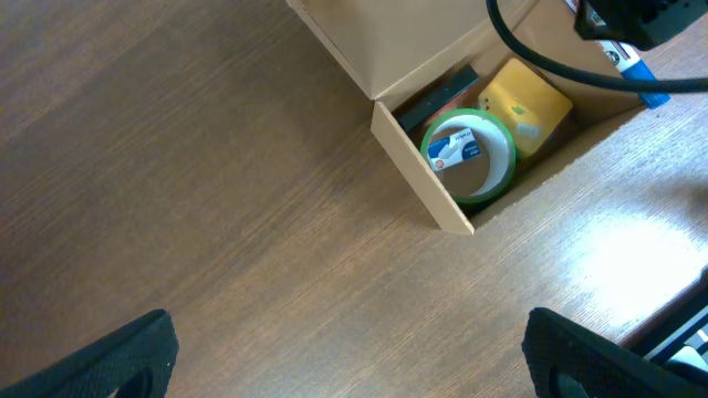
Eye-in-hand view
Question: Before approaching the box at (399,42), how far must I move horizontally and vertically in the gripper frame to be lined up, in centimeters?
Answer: Shift 3.7 cm right and 5.9 cm up.

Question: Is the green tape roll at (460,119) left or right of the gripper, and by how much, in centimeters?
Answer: That's 10.2 cm right.

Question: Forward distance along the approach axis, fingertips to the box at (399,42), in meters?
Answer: 0.252 m along the approach axis.

